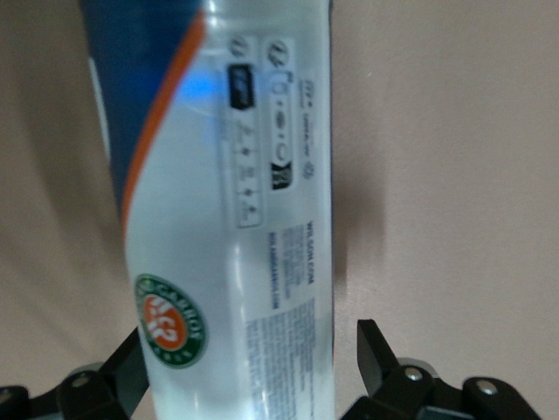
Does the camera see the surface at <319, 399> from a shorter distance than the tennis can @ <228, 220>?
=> no
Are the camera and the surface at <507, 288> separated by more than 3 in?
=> yes
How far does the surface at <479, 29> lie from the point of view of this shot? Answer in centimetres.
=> 14.7 cm
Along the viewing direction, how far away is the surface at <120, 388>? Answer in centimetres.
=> 11.4 cm
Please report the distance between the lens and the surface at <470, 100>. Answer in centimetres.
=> 15.3 cm
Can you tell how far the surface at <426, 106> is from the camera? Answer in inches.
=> 6.0 in
